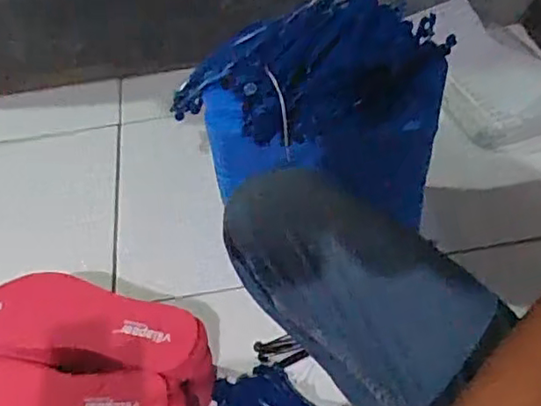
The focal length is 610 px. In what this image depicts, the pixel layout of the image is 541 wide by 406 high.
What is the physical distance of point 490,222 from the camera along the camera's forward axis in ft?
2.851

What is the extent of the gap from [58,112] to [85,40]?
0.143 m

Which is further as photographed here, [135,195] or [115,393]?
[135,195]

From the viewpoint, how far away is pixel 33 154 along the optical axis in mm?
1097

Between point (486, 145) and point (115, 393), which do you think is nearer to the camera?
point (115, 393)

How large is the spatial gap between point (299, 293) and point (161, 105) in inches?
28.26

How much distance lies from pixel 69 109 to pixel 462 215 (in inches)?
28.68

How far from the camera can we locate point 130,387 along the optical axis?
590mm

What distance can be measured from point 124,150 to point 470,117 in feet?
1.919

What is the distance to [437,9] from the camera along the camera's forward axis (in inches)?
44.22

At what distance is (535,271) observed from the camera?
815 mm

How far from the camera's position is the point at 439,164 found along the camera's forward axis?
3.032ft

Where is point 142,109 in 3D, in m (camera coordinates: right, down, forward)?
(-0.235, -0.172, 1.119)

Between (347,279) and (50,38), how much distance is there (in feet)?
2.756

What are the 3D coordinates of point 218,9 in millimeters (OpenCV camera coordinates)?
(-98, -362, 1141)

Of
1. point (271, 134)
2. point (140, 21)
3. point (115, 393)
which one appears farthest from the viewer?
point (140, 21)

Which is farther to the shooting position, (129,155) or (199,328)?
(129,155)

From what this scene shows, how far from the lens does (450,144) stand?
95.1cm

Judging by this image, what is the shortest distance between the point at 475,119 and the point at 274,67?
18.09 inches

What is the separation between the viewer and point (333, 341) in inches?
19.44

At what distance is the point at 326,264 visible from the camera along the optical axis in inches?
18.86

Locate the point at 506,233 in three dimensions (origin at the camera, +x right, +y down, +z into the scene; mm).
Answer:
(329, 42, 858)

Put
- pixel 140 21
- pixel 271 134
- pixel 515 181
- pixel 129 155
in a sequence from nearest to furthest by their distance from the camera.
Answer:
pixel 271 134 < pixel 515 181 < pixel 129 155 < pixel 140 21
